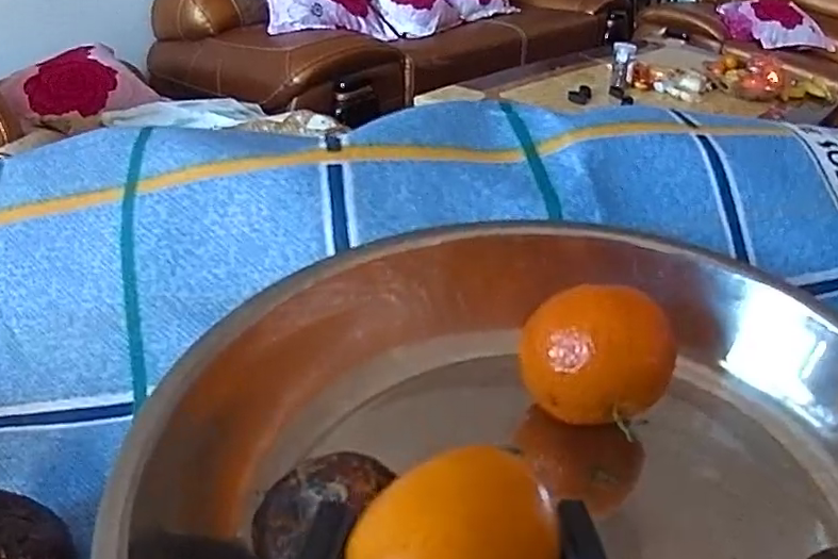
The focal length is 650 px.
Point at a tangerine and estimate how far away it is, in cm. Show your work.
Pixel: (595, 355)
Edge pixels: (518, 355), (676, 355)
Span in pixels = 676 - 518 = 158 px
Actual span ≈ 4.8 cm
Distance from the camera = focal length * actual span / span in pixels = 650 * 4.8 / 158 = 19.7 cm
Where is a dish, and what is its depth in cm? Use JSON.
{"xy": [213, 395], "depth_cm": 17.2}
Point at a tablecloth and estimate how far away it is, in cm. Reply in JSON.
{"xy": [66, 224], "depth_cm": 21.1}
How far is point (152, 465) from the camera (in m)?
0.14
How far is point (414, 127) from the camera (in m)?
0.24
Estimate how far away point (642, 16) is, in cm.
288.7
